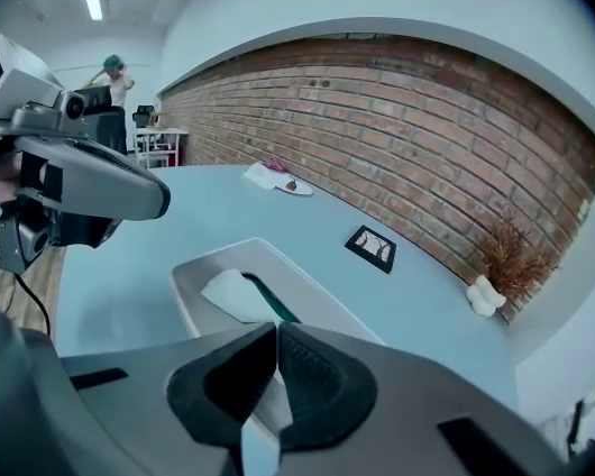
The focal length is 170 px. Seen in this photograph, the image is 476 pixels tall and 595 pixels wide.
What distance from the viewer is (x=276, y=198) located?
1.649ft

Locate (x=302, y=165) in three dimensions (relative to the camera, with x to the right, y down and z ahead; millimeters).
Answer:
(28, -343, 771)

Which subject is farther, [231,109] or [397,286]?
[231,109]

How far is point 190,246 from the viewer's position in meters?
0.247

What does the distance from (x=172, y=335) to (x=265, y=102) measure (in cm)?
111.0

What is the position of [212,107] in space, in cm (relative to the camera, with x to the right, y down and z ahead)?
(-72.1, -117.1, 117.2)

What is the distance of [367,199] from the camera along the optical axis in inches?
24.58

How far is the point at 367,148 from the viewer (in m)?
0.573

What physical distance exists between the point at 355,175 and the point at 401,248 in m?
0.325

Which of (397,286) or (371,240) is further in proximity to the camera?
(371,240)

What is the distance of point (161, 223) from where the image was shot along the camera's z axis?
26.5 centimetres

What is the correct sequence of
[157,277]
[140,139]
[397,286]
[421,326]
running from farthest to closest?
1. [140,139]
2. [397,286]
3. [421,326]
4. [157,277]

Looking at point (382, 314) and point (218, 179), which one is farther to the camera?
point (218, 179)

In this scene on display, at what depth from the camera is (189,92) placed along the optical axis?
57.31 inches

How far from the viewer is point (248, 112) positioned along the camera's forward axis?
91.2 centimetres

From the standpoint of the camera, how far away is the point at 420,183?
0.494m

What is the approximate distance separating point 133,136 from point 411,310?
2776 millimetres

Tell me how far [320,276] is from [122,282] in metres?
0.298

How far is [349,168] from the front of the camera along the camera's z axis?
25.07 inches

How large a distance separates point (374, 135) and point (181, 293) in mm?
706

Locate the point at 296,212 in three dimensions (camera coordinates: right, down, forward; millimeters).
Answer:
(-1, -69, 457)

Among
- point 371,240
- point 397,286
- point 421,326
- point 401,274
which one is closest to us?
point 421,326

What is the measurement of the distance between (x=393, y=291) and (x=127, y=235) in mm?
505
